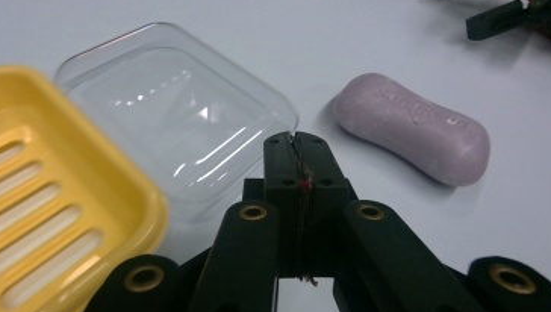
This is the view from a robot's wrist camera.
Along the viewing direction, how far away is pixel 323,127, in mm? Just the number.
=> 221
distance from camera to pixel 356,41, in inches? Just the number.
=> 11.3
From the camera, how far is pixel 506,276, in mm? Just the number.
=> 62
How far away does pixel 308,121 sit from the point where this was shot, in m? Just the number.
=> 0.222
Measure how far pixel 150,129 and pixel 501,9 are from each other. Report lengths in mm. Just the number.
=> 300
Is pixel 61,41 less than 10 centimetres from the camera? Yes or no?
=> no
